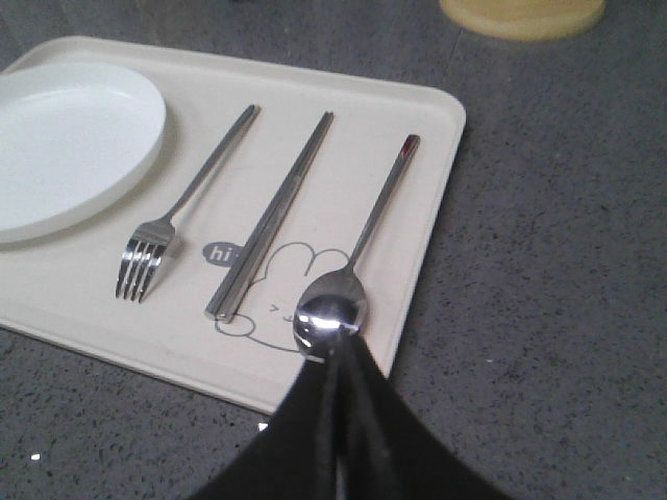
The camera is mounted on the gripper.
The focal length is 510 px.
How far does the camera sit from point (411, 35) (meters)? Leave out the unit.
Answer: 0.466
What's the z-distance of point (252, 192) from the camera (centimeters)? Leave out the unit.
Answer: 33.8
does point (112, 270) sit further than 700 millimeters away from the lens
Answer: nope
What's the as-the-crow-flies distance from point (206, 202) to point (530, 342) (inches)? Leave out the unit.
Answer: 8.2
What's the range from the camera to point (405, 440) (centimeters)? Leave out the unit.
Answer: 7.4
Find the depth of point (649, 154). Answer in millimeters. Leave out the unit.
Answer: 347
